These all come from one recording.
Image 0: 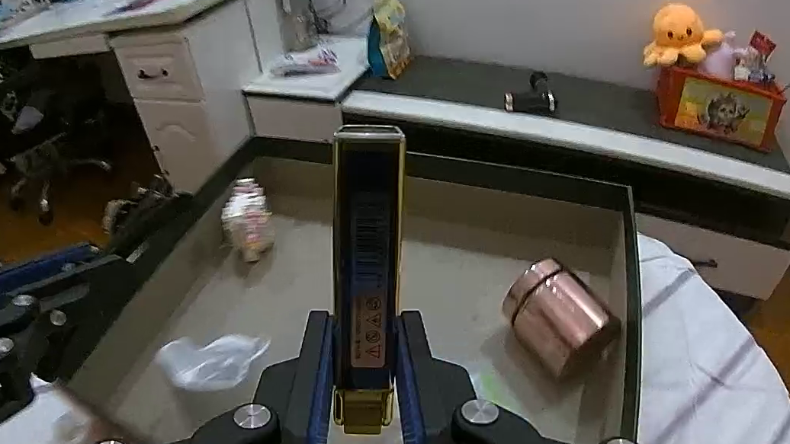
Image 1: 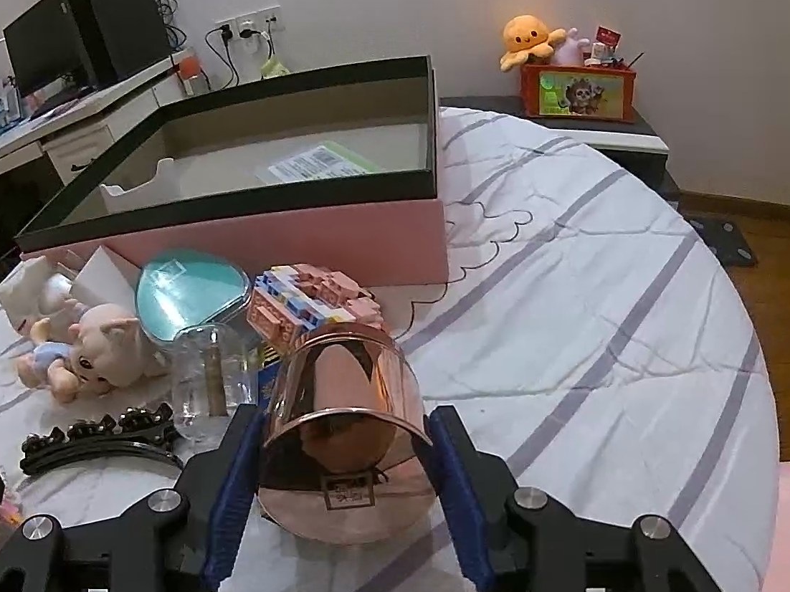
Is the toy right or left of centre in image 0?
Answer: left
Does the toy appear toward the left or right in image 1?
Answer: right
